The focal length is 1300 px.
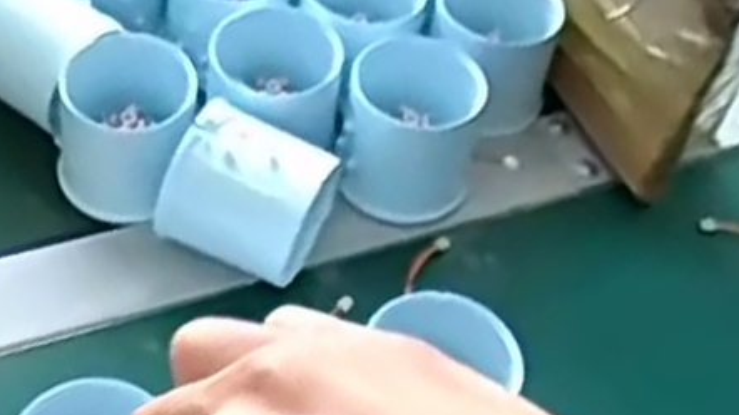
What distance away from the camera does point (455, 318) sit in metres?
0.434

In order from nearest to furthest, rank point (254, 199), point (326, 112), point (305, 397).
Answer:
point (305, 397), point (254, 199), point (326, 112)

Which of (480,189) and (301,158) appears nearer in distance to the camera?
(301,158)

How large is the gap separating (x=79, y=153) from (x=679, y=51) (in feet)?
0.753

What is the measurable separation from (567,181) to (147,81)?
0.179m

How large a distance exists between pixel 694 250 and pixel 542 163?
0.071m

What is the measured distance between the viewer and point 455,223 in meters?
0.527

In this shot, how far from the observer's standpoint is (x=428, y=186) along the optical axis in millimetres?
525

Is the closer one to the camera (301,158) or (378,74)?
(301,158)

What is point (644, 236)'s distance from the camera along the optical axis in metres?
0.559

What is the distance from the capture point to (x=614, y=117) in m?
0.540

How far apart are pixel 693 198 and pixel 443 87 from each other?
0.120 metres

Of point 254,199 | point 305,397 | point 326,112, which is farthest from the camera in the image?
point 326,112

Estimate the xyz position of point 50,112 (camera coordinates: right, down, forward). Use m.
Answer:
(-0.123, -0.037, 0.496)

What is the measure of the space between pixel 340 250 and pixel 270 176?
6.3 cm

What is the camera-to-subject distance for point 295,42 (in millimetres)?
530

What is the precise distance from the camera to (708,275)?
55.0cm

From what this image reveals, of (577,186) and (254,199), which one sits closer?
(254,199)

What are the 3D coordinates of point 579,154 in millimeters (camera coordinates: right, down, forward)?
(88, -22, 558)

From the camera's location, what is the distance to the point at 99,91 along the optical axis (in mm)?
509

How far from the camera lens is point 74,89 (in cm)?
50.7

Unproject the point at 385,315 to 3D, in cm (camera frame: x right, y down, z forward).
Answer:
(0.5, 3.6, 43.3)

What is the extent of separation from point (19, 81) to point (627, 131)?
24.4 cm
